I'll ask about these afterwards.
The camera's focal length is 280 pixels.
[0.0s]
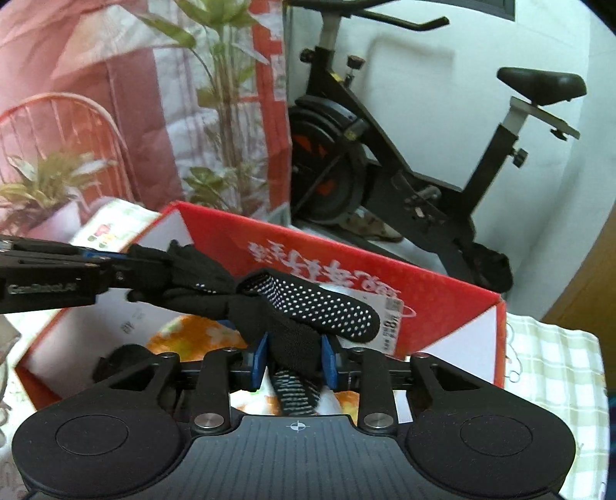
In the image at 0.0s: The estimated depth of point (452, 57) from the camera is 66.1 centimeters.
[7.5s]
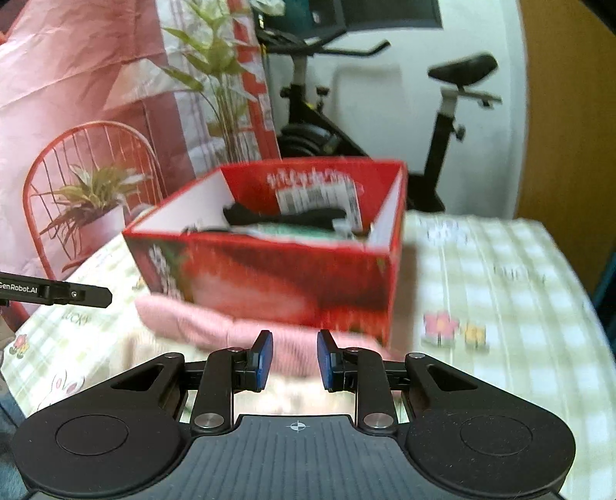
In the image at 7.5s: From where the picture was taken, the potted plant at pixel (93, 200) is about 59.9 centimeters away.
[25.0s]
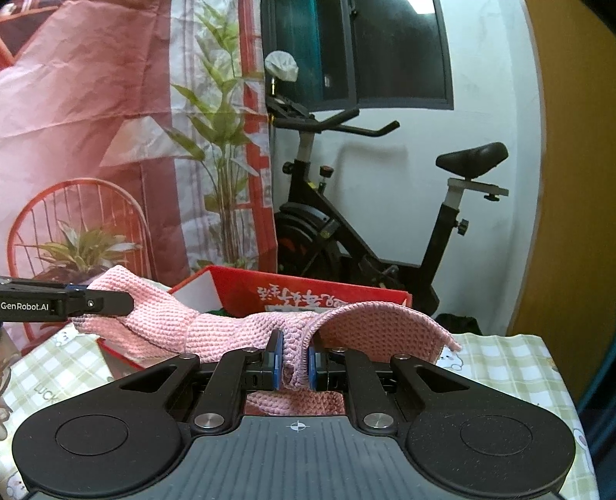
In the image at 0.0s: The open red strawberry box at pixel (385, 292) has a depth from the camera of 21.5 centimeters.
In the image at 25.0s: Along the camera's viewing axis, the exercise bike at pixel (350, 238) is 106.9 centimeters out.
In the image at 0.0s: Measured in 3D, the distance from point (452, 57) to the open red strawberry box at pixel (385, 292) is 97.4 centimeters.
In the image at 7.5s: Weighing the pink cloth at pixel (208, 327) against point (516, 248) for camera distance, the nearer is the pink cloth at pixel (208, 327).
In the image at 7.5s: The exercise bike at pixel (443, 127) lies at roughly 76.4 centimeters from the camera.
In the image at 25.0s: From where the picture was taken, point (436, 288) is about 118.9 centimeters away.
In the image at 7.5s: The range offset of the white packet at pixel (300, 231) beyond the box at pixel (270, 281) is 14.2 centimeters.
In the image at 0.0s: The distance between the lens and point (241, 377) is 8.7 centimeters.
